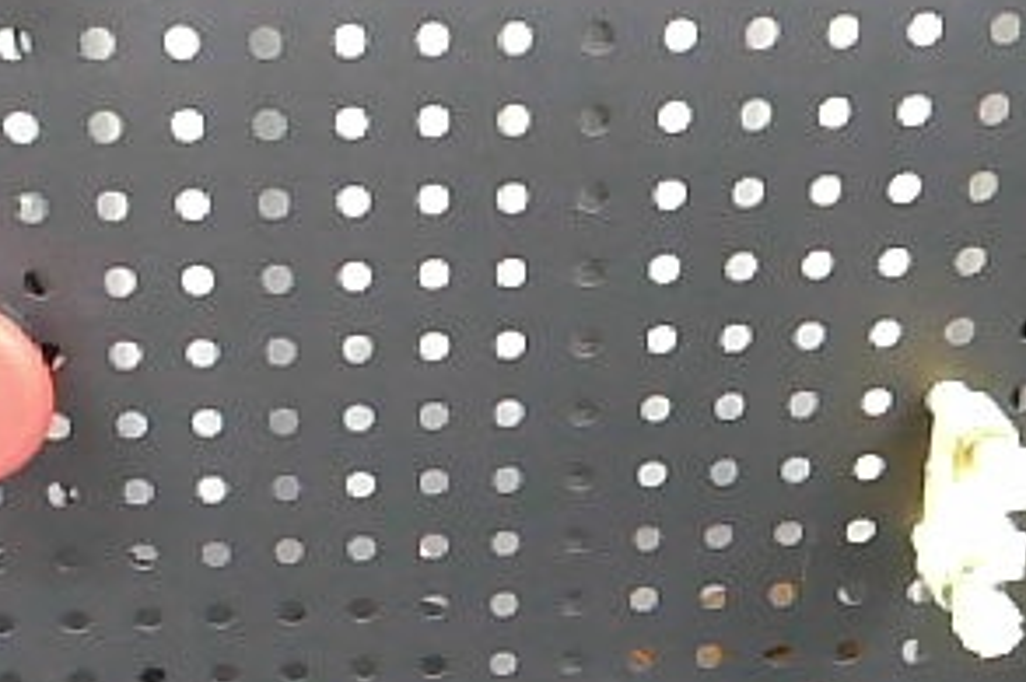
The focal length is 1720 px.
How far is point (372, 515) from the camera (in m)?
0.374
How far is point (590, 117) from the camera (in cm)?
33.8
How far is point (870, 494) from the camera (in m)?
0.377
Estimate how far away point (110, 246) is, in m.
0.342
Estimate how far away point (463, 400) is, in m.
0.363
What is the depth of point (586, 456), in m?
0.370
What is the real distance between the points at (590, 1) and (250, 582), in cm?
14.3
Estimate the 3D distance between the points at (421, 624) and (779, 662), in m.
0.083
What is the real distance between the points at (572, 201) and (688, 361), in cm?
4.3
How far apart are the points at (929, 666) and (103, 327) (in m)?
0.203
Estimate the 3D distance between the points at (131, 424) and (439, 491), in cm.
6.7
